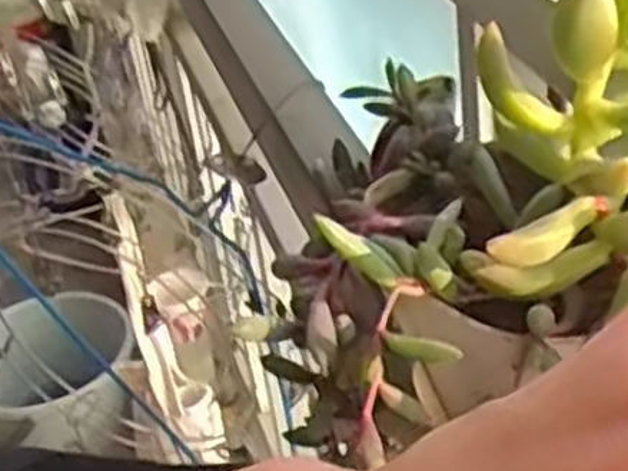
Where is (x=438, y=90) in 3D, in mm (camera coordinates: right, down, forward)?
(45, -52, 386)

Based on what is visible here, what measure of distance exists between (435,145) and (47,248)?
712 mm

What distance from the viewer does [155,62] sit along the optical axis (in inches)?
50.19

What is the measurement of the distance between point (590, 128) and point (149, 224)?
41.46 inches

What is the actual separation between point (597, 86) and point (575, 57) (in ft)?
0.061

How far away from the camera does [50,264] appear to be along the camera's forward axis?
101.4cm

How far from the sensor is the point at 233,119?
0.981 metres

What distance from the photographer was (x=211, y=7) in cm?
89.2

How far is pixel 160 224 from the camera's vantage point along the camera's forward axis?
1.287 meters

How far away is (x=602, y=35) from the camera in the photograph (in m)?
0.229

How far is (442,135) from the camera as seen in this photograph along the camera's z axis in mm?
347

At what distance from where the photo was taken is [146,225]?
1.278 m

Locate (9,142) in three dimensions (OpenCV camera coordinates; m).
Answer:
(-0.213, -0.065, 0.768)

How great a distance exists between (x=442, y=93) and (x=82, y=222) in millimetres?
658

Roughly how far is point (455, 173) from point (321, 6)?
0.745m

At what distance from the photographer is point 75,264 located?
1.025 m

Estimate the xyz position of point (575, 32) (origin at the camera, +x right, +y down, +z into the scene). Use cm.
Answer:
(5.6, -4.3, 22.8)
